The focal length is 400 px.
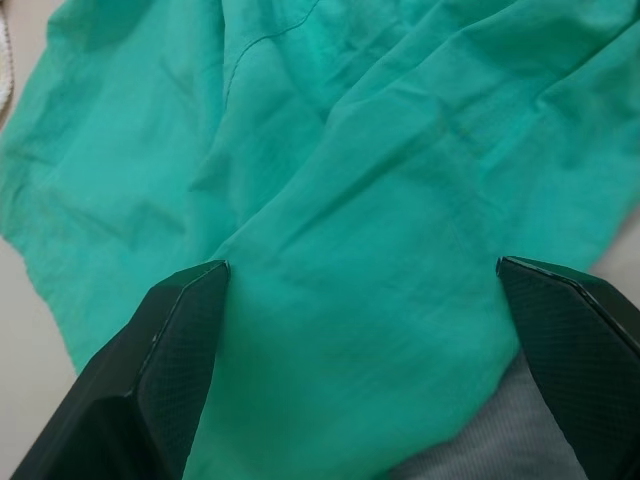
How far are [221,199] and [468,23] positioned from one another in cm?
8.3

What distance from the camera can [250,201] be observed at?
0.356 feet

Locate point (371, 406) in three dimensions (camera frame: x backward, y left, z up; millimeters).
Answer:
(-90, -12, -39)

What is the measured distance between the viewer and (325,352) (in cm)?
9.3

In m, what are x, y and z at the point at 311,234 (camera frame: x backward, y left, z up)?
(-0.096, 0.002, 0.001)

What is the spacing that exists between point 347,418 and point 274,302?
32 mm

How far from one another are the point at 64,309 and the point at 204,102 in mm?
101

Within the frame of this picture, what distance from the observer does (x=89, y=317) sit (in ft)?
0.475

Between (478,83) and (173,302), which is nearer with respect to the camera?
(173,302)

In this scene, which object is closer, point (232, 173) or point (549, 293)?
point (549, 293)

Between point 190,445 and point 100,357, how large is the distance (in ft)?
0.086

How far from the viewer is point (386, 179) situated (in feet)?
0.314

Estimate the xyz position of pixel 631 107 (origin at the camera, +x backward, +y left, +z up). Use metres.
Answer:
(-0.094, -0.076, 0.032)

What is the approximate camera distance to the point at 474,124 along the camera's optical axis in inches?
3.89

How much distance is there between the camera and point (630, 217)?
0.326 ft

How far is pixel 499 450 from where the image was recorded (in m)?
0.099

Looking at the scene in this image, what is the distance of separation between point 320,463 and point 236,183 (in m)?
0.075

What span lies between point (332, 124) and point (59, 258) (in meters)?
0.134

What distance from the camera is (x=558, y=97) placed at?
0.319 ft

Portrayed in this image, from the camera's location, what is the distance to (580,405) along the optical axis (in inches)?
2.75
